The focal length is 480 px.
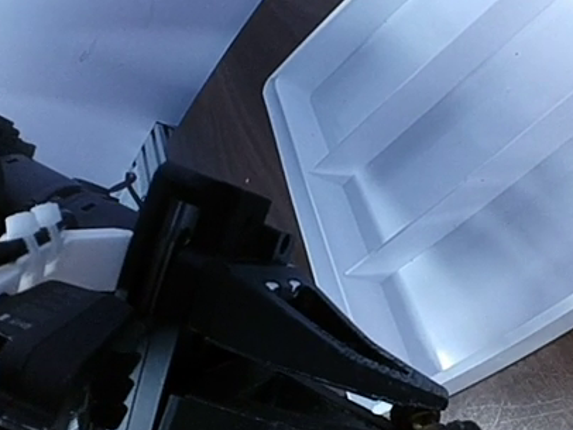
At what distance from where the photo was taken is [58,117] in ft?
2.061

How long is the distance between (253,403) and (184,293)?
0.127 ft

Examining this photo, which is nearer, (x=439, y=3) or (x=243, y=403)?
(x=243, y=403)

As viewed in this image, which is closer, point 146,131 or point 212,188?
point 212,188

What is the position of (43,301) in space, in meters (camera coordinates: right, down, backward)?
(-0.045, 0.016, -0.081)

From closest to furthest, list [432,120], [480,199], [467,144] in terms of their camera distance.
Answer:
[480,199]
[467,144]
[432,120]

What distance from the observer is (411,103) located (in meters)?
0.285

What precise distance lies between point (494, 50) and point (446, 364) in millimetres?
187

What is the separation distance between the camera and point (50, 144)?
2.154 feet

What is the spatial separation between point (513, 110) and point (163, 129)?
522 mm

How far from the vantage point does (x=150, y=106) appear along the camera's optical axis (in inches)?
25.66

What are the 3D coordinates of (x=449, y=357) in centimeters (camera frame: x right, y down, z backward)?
(8.5, 7.7, -23.7)

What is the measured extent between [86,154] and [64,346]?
679 millimetres

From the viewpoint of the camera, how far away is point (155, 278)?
137 mm

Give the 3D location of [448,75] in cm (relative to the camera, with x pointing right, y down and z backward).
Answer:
(9.7, -8.5, -27.1)

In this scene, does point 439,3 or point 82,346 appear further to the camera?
point 439,3

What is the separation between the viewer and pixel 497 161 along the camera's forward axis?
21.8cm

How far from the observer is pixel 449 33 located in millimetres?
293

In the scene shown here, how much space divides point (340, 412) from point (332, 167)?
19.6 centimetres

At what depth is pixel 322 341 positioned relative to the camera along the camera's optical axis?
12.9 cm

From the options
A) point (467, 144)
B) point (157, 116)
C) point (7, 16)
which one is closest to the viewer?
point (467, 144)

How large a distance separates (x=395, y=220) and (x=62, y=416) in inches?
9.76

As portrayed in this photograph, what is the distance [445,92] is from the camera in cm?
28.1
